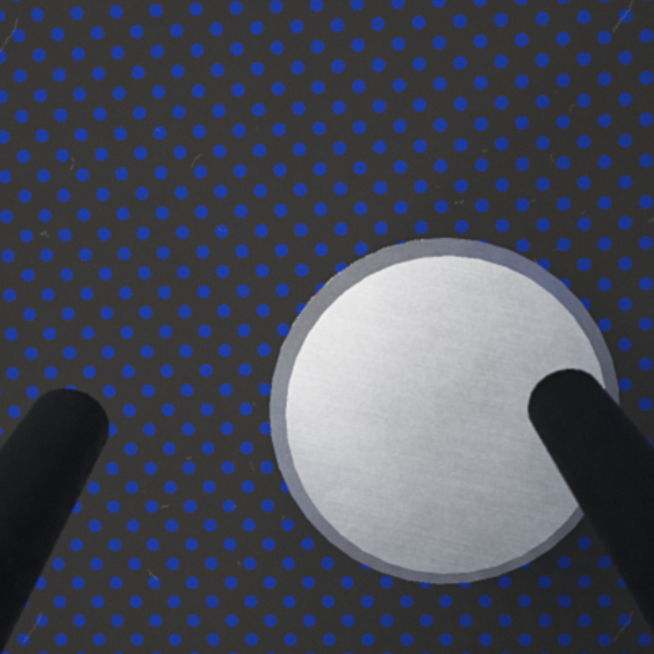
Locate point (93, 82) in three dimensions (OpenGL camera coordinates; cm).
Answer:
(-8.7, 9.1, -24.5)

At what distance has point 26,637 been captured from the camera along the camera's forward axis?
258 mm

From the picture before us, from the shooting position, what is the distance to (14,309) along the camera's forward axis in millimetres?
251

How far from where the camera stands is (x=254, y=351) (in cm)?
24.7

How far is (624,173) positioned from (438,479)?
15.9 centimetres

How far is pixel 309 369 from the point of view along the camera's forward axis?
0.135 metres

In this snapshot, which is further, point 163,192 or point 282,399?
point 163,192

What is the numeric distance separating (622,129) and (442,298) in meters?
0.148

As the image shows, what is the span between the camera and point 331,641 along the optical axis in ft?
0.826

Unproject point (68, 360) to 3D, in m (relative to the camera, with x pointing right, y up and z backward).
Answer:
(-0.098, -0.013, -0.251)

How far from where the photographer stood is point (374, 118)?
240 mm

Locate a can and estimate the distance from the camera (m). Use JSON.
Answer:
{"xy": [431, 408], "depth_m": 0.134}

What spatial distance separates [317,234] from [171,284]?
0.058 meters

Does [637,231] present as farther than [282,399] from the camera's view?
Yes

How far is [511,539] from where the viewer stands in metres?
0.135

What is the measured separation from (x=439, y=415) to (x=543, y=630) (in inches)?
6.28

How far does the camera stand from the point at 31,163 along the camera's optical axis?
0.248 meters
